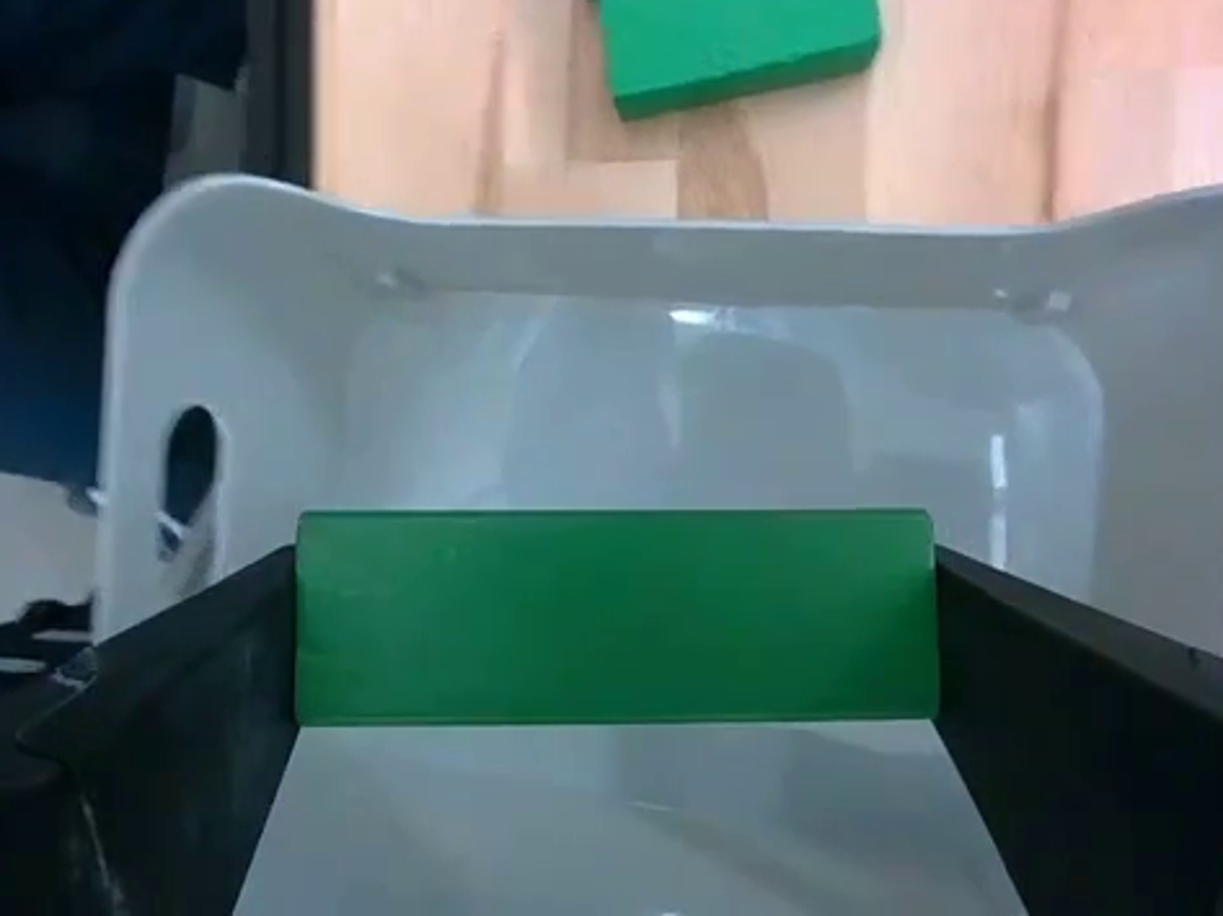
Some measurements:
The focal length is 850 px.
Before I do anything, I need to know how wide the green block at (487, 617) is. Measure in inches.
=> The green block at (487, 617) has a width of 1.0in.
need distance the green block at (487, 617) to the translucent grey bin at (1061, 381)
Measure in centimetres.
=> The actual distance between the green block at (487, 617) and the translucent grey bin at (1061, 381) is close to 15.2cm.
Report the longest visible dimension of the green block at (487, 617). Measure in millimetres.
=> The longest side of the green block at (487, 617) is approximately 74mm.
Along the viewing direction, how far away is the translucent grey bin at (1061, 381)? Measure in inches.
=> The depth of the translucent grey bin at (1061, 381) is 7.3in.
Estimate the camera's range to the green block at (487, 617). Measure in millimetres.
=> Relative to the camera, the green block at (487, 617) sits at a depth of 97mm.
